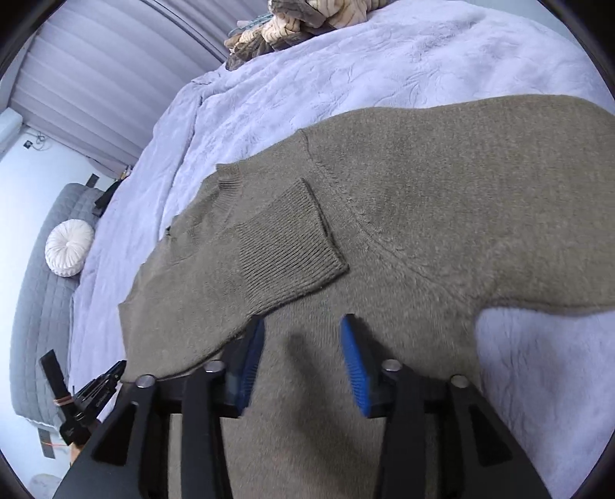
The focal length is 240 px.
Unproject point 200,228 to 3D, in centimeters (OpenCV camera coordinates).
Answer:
(-11.3, -3.6, 24.2)

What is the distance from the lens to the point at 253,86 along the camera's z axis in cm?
31.9

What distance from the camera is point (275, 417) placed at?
11.6 cm

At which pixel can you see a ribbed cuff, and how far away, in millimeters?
(292, 238), 160 millimeters

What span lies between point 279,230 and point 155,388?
132 mm

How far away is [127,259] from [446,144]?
541mm

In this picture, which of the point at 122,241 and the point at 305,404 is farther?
the point at 122,241

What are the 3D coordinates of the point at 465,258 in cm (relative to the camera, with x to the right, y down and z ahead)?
(7.6, -0.1, 9.0)

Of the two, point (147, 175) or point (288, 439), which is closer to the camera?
point (288, 439)

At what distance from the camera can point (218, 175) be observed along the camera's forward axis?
243 mm

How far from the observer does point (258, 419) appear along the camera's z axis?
0.12m

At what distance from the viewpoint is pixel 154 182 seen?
0.47m

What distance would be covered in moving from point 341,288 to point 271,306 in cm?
5.0

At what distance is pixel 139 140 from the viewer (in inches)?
55.14

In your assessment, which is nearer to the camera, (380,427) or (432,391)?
(432,391)

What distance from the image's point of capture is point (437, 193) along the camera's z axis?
0.11 m

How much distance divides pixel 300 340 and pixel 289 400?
3.7 centimetres

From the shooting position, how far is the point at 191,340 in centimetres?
18.6
